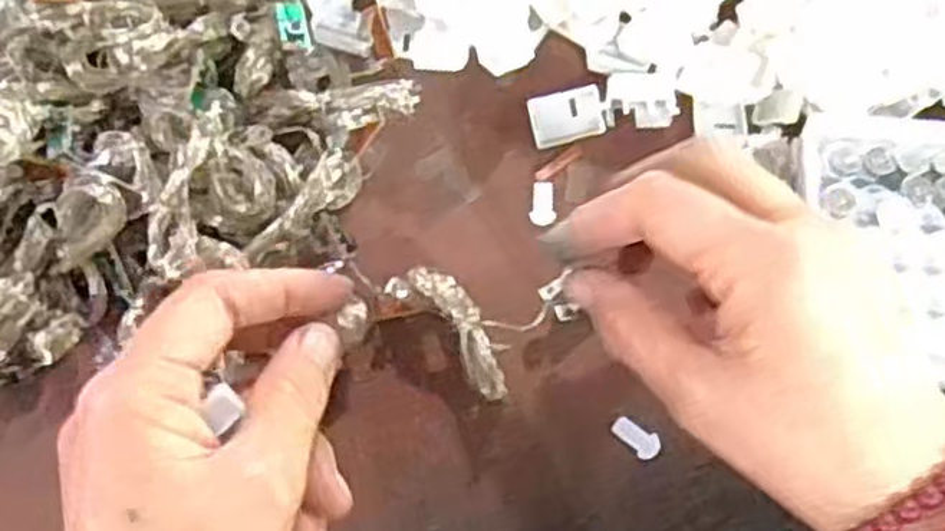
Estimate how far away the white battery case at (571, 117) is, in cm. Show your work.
Opposite edges: (530, 126), (604, 108)
True size ≈ 2.9 cm
Size in the image = √((604 − 530)² + (126 − 108)²) = 76 px
Focal length ≈ 990 px
Depth = focal length × true size / size in the image = 990 × 2.9 / 76 = 37.8 cm
